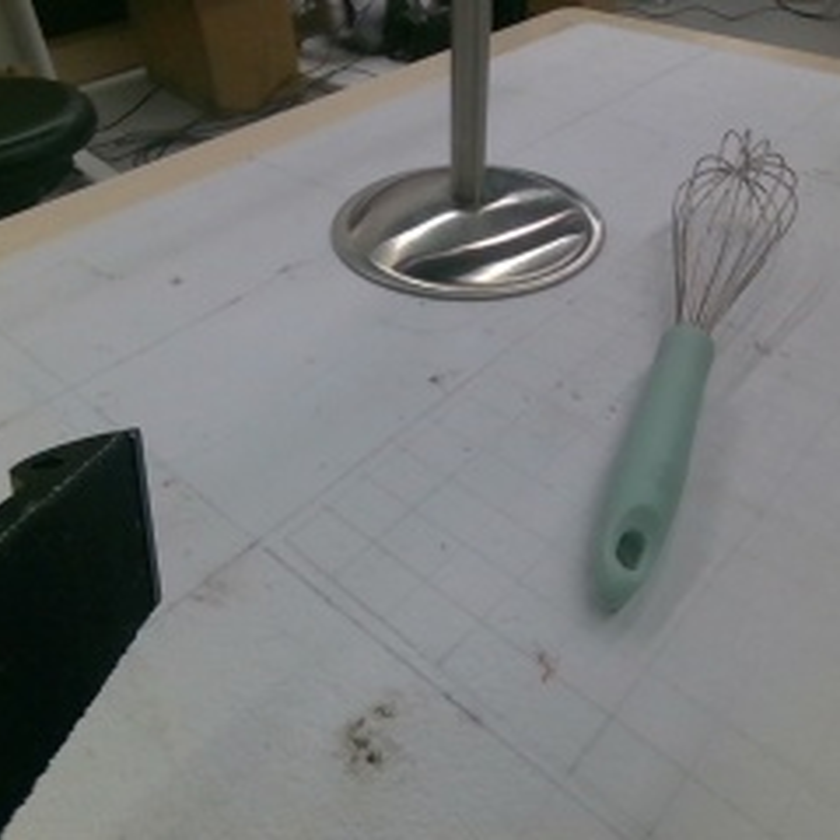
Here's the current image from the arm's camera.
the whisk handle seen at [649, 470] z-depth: 257 millimeters.
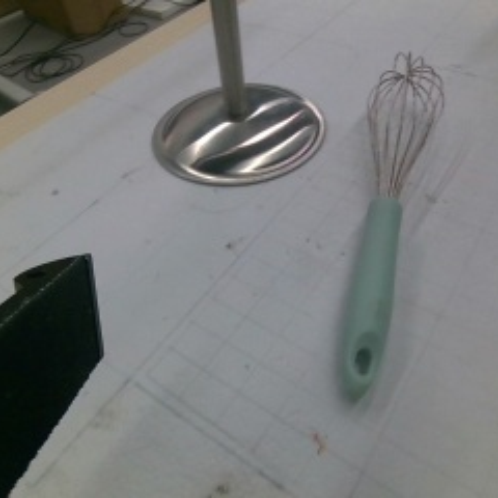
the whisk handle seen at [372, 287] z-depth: 248 millimeters.
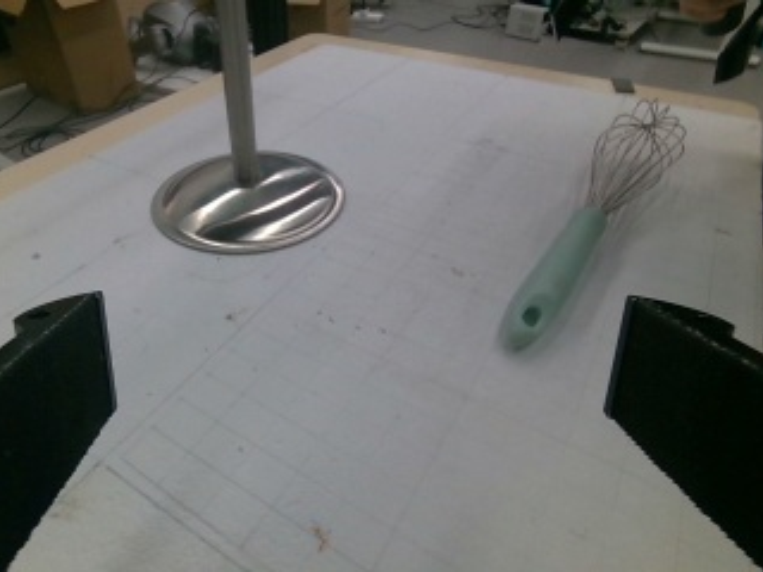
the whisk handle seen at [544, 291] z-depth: 285 millimeters.
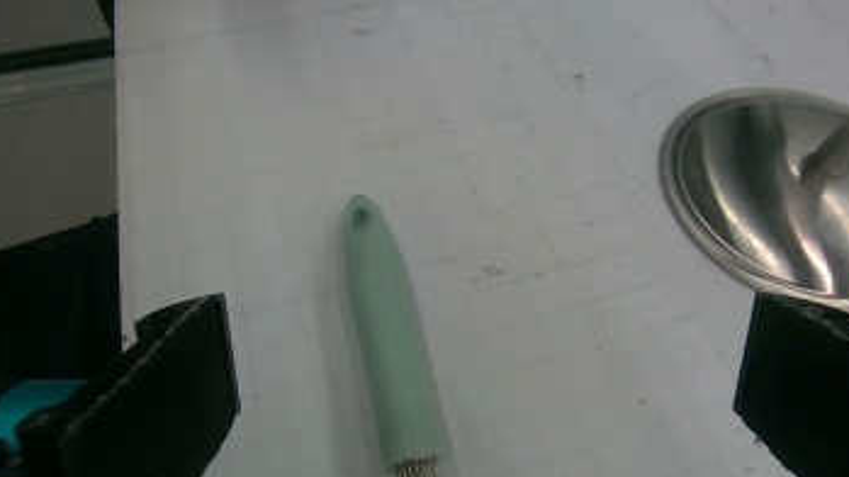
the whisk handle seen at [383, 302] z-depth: 208 millimeters.
